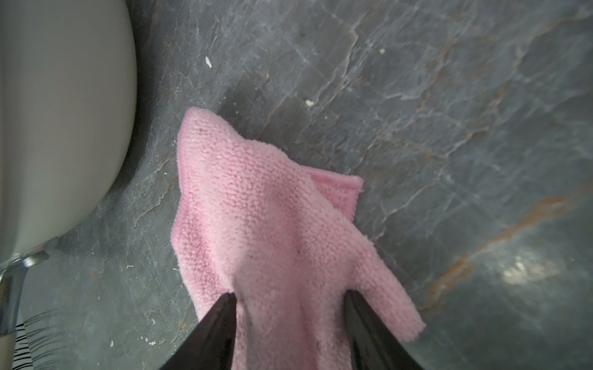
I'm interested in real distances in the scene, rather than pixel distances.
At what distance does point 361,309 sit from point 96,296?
0.34 m

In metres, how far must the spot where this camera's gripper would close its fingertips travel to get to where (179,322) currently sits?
0.14

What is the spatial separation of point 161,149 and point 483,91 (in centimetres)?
20.4

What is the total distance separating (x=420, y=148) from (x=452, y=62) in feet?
0.10

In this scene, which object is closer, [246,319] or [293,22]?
[246,319]

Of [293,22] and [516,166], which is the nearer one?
[516,166]

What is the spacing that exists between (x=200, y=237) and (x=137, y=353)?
0.21 meters

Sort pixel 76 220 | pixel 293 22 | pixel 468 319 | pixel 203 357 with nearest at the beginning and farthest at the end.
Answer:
1. pixel 203 357
2. pixel 468 319
3. pixel 293 22
4. pixel 76 220

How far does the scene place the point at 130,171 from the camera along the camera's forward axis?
20.1 centimetres

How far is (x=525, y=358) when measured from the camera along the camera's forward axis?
75 millimetres

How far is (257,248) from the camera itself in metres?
0.09

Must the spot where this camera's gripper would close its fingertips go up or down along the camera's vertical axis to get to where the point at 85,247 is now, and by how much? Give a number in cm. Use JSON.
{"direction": "down", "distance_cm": 2.6}

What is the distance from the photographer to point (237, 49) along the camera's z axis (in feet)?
0.42

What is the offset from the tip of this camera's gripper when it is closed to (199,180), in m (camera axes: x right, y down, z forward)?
(-0.048, -0.053, 0.013)

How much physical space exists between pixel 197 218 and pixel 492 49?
0.474 feet

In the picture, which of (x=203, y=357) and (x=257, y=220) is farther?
(x=257, y=220)

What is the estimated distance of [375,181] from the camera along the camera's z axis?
9.5 cm

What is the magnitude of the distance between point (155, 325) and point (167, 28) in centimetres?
24.4

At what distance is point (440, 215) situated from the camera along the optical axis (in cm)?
8.4

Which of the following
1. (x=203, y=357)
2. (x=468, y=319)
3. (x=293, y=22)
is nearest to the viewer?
(x=203, y=357)

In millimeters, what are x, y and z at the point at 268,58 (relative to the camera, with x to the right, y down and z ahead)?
(-12, -67, 118)

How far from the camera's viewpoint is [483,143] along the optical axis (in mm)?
76

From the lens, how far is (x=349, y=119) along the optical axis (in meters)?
0.10

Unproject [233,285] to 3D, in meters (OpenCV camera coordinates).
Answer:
(-0.026, 0.043, 0.094)

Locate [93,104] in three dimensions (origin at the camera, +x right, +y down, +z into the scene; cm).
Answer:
(-11.9, -4.5, 12.5)

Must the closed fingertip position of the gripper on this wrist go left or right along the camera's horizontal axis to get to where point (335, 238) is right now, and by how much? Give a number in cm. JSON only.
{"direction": "right", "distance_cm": 1.9}

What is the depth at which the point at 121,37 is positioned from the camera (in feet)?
0.47
